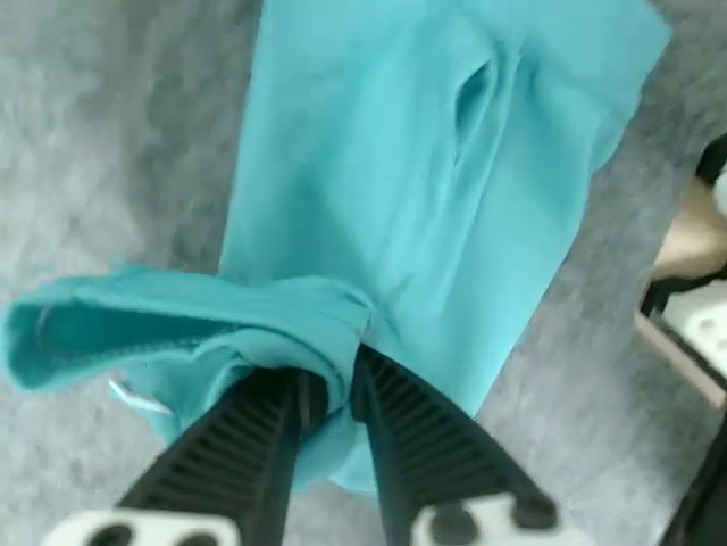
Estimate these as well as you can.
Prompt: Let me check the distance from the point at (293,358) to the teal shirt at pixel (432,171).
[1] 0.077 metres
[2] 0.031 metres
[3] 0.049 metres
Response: 1

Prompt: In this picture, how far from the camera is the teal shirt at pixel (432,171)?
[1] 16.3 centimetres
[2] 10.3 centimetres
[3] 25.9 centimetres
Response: 1

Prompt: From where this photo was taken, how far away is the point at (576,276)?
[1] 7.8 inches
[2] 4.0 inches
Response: 1

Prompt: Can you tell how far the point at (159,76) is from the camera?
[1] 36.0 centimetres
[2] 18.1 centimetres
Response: 2

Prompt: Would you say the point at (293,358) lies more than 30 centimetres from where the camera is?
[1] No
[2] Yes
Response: 1

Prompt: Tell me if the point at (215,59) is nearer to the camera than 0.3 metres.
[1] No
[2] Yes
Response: 2

